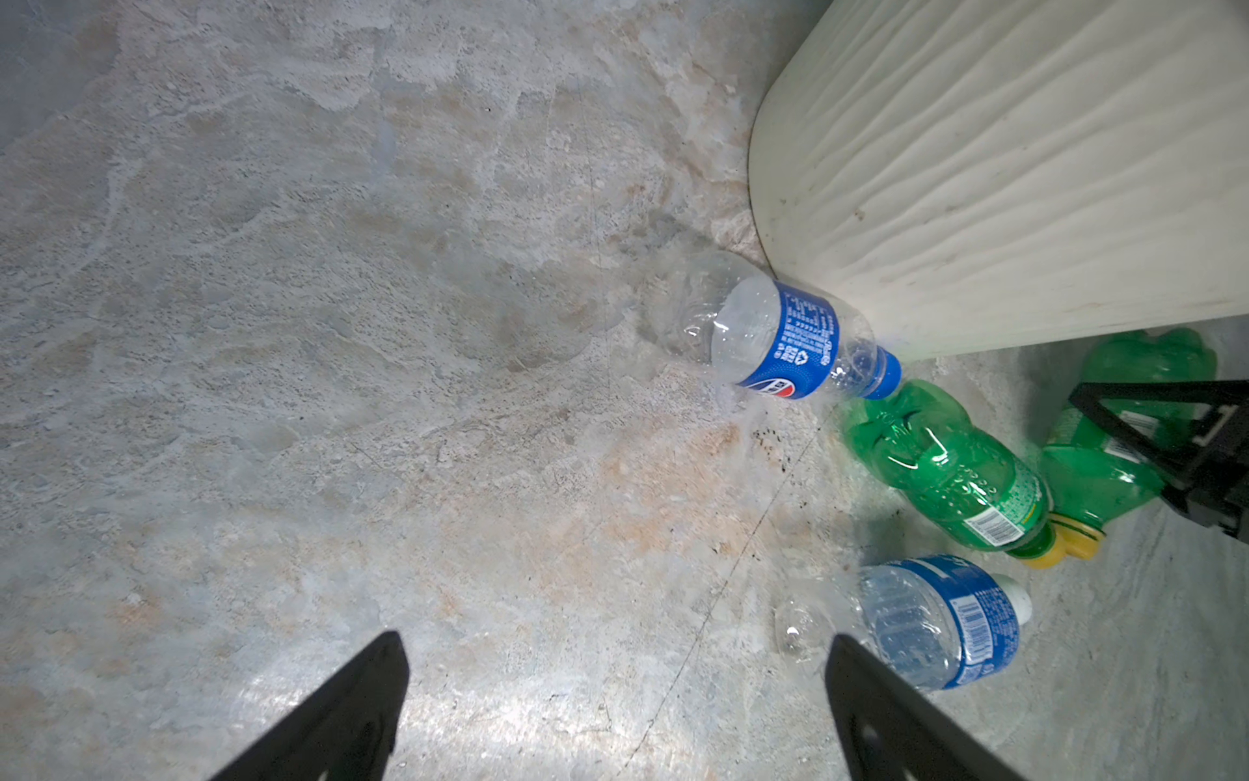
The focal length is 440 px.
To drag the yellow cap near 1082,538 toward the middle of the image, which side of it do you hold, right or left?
Left
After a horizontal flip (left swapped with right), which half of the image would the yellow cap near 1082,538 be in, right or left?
Left
